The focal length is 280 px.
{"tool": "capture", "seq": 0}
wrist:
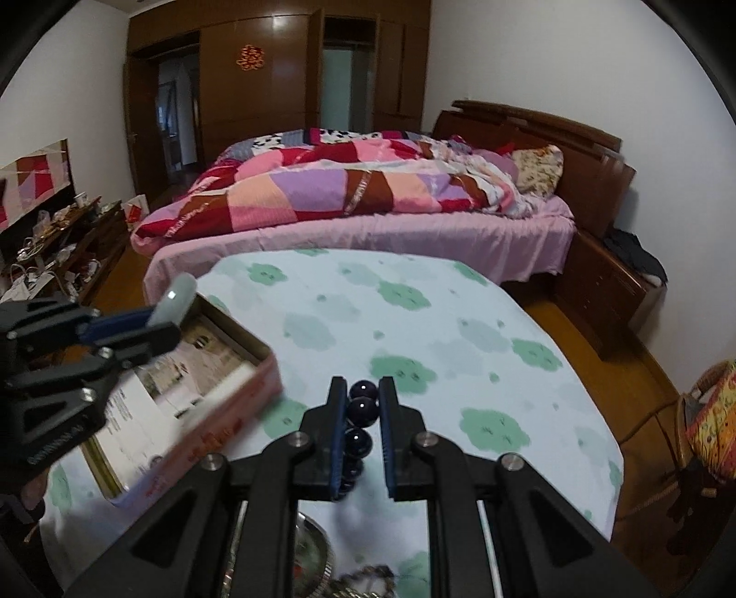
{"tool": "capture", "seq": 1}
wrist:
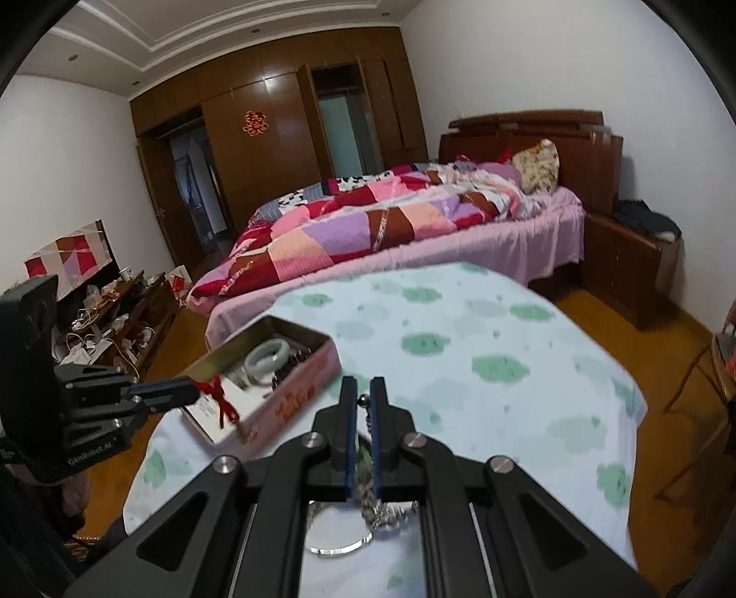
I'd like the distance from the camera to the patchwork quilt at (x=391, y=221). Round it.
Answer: 107 cm
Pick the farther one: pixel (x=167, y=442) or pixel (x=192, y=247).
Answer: Pixel (x=192, y=247)
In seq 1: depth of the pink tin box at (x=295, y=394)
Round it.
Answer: 30 cm
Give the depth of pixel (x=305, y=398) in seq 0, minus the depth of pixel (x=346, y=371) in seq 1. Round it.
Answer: -11 cm
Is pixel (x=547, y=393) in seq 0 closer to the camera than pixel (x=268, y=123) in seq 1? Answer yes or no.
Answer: Yes
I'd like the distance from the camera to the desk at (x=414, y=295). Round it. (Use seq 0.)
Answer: 35 cm
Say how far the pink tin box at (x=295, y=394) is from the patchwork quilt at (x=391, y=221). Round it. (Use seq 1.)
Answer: 92 cm
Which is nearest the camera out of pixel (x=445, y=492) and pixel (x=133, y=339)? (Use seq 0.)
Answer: Pixel (x=445, y=492)
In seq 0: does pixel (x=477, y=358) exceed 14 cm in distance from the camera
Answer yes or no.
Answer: Yes
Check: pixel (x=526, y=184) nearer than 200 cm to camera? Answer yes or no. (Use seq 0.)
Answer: Yes
